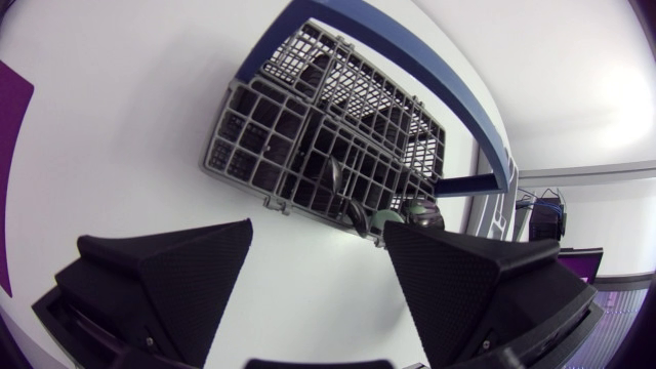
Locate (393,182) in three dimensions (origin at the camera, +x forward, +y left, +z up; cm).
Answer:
(19.9, -6.6, -1.4)

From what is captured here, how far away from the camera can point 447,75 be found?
3.38 inches

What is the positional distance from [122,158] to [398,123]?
290 mm

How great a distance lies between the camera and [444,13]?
0.47 metres

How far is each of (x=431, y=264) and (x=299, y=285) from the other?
0.24 meters

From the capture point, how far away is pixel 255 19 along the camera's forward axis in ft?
0.88

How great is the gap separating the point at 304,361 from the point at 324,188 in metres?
0.30

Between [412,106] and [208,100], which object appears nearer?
[412,106]

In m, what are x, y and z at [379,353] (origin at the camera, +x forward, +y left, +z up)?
(0.331, -0.118, -0.359)

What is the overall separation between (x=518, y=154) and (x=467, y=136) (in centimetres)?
84.0

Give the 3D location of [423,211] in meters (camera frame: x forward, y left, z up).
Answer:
(0.187, -0.093, -0.039)

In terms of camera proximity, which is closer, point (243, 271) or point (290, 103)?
point (290, 103)

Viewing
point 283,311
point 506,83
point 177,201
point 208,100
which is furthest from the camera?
point 506,83

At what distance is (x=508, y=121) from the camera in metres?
0.75

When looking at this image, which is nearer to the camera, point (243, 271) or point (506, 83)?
point (243, 271)

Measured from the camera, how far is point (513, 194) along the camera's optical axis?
0.58 m

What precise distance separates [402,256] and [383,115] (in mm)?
131

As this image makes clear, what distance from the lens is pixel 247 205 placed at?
25.3cm

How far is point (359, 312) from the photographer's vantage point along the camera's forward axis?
31.3cm

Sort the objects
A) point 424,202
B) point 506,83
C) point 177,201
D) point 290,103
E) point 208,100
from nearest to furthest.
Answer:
point 290,103, point 424,202, point 177,201, point 208,100, point 506,83

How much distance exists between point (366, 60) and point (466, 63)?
1.984 feet

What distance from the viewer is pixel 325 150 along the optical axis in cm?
17.3

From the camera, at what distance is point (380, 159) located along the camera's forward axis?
0.20m
